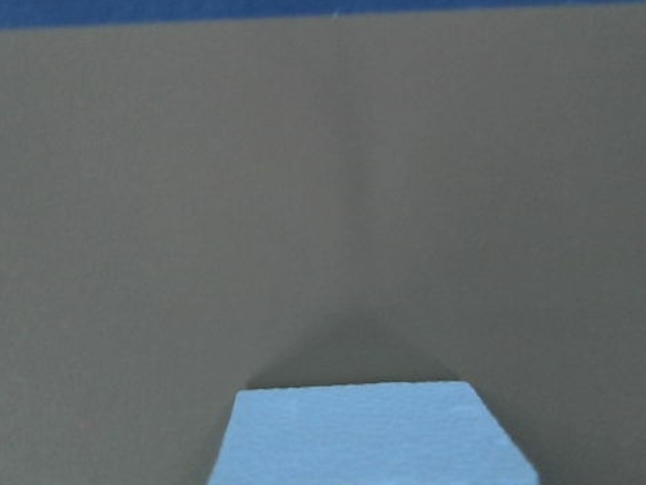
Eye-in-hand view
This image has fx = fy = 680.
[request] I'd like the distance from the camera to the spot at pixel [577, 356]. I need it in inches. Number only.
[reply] 6
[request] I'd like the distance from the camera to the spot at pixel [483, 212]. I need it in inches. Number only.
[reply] 6
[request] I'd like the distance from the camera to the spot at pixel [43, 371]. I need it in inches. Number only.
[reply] 7
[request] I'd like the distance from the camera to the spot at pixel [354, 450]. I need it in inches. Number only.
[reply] 4
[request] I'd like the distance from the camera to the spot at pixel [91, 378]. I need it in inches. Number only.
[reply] 7
